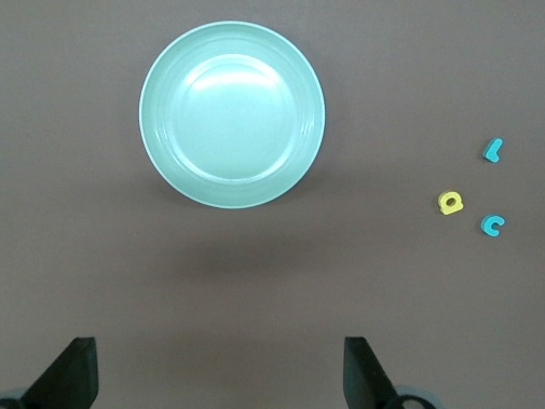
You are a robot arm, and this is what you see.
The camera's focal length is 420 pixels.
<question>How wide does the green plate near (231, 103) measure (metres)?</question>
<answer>0.198 metres</answer>
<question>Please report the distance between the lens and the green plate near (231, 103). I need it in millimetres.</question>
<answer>463 millimetres</answer>
